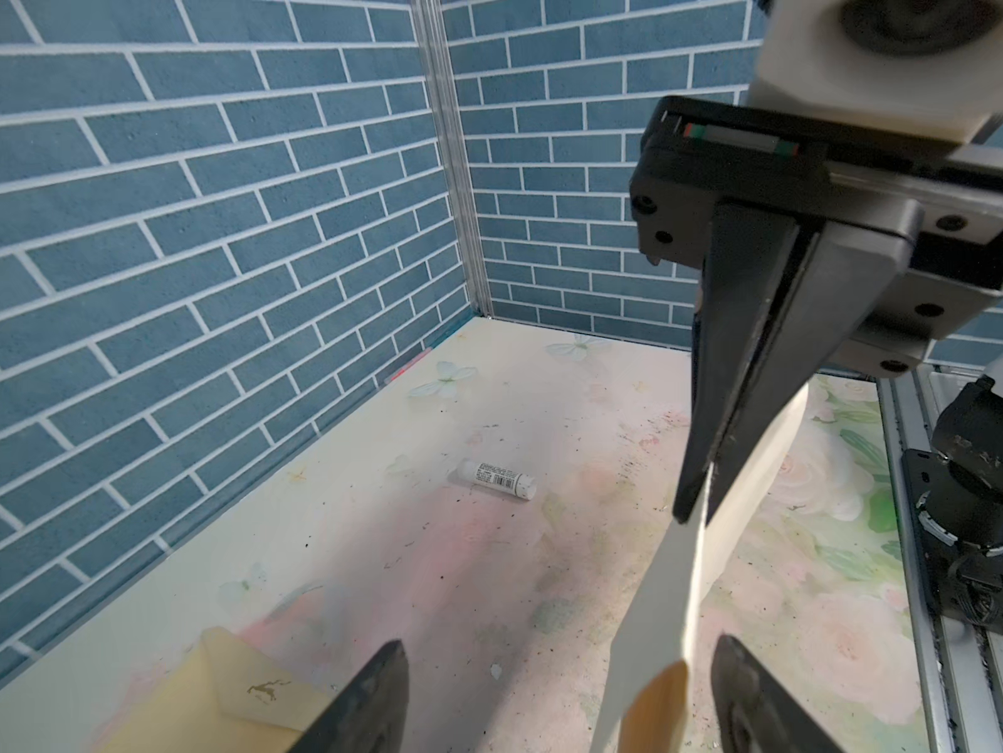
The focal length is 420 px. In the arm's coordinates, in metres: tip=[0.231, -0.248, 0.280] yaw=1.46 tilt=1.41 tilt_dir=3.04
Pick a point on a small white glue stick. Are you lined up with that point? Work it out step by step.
Small white glue stick: at (498, 477)
Going straight down, the gripper lands: below the picture
Offset right in the picture: about -0.081 m
Offset up in the picture: about 0.314 m
Picture right, in the arm's axes = (cos(yaw), sin(yaw)) = (cos(1.46), sin(1.46)) = (0.111, 0.994)
Picture up, in the arm's axes = (-sin(yaw), cos(yaw)) = (-0.994, 0.111)
Move = offset right * picture right + offset up * picture up = -0.081 * (0.111, 0.994) + 0.314 * (-0.994, 0.111) = (-0.321, -0.046) m
Goal = tip + move = (0.231, -0.248) + (-0.321, -0.046) = (-0.090, -0.294) m
Length of the move = sqrt((-0.321)^2 + (-0.046)^2) = 0.324 m
Lined up (within 0.02 m)? 0.324 >= 0.02, so no
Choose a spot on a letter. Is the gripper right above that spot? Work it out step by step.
Letter: at (674, 587)
Going straight down, the gripper lands: below the picture
Offset right in the picture: about 0.032 m
Offset up in the picture: about 0.018 m
Picture right, in the arm's axes = (cos(yaw), sin(yaw)) = (cos(1.46), sin(1.46)) = (0.111, 0.994)
Picture up, in the arm's axes = (-sin(yaw), cos(yaw)) = (-0.994, 0.111)
Move = offset right * picture right + offset up * picture up = 0.032 * (0.111, 0.994) + 0.018 * (-0.994, 0.111) = (-0.014, 0.034) m
Goal = tip + move = (0.231, -0.248) + (-0.014, 0.034) = (0.217, -0.214) m
Length of the move = sqrt((-0.014)^2 + 0.034^2) = 0.037 m
Lined up (within 0.02 m)? 0.037 >= 0.02, so no
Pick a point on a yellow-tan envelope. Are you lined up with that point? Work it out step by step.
Yellow-tan envelope: at (185, 704)
Going straight down, the gripper lands: below the picture
Offset right in the picture: about -0.334 m
Offset up in the picture: about 0.113 m
Picture right, in the arm's axes = (cos(yaw), sin(yaw)) = (cos(1.46), sin(1.46)) = (0.111, 0.994)
Picture up, in the arm's axes = (-sin(yaw), cos(yaw)) = (-0.994, 0.111)
Move = offset right * picture right + offset up * picture up = -0.334 * (0.111, 0.994) + 0.113 * (-0.994, 0.111) = (-0.149, -0.319) m
Goal = tip + move = (0.231, -0.248) + (-0.149, -0.319) = (0.082, -0.567) m
Length of the move = sqrt((-0.149)^2 + (-0.319)^2) = 0.352 m
Lined up (within 0.02 m)? 0.352 >= 0.02, so no
